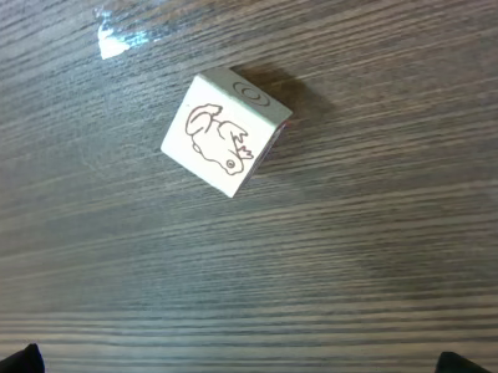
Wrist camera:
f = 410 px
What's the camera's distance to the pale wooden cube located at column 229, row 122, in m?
0.126
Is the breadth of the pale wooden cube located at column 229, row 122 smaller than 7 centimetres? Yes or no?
Yes.
